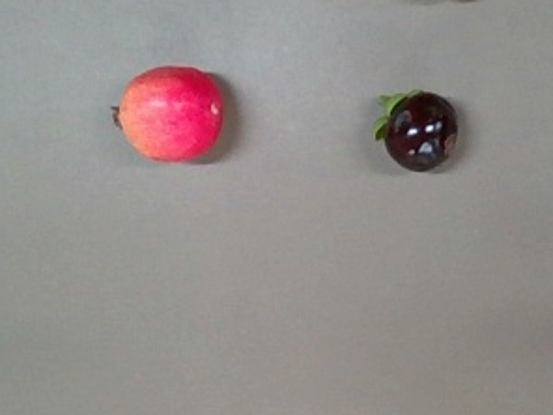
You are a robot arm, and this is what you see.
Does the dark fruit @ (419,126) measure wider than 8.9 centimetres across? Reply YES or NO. NO.
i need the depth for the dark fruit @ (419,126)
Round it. 55 centimetres or so.
